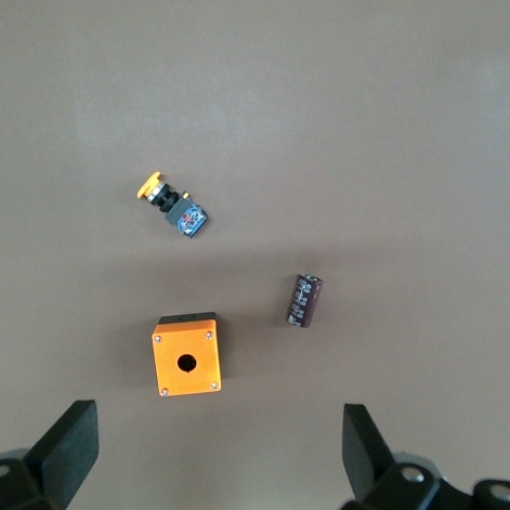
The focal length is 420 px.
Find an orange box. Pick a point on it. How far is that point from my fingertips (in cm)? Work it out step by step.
Where the fingertips would meet: pixel (224, 414), depth: about 16.4 cm
Orange box: pixel (185, 338), depth: about 47.4 cm
Forward = object depth - fingertip depth = 47.4 - 16.4 = 31.0 cm
Right of the fingertips: about -6.4 cm
Down from the fingertips: about 2.7 cm
Straight-line distance = sqrt(forward^2 + right^2 + down^2) = sqrt(31.0^2 + (-6.4)^2 + 2.7^2) = 31.8 cm
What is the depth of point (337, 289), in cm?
53.8
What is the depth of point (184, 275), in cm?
52.1
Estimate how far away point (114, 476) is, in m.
0.571
